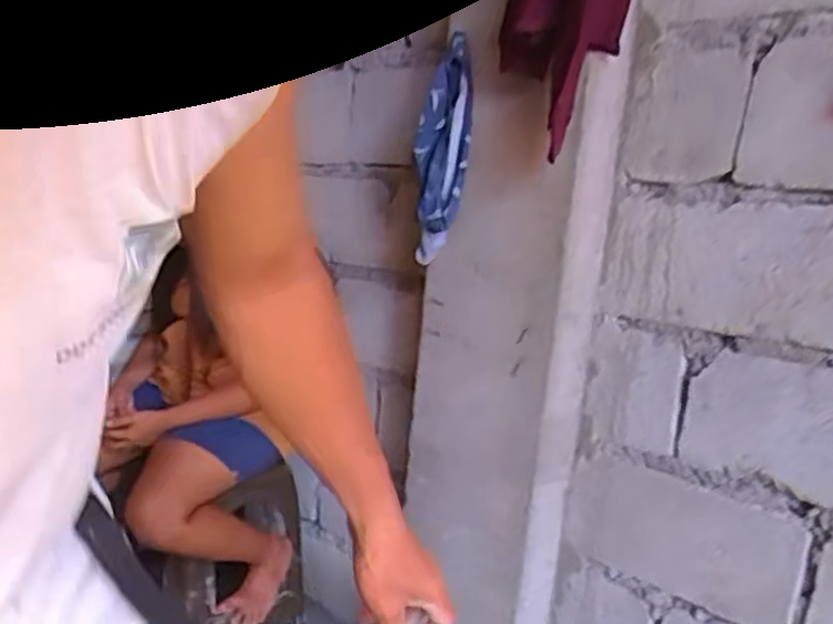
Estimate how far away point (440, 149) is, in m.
1.395
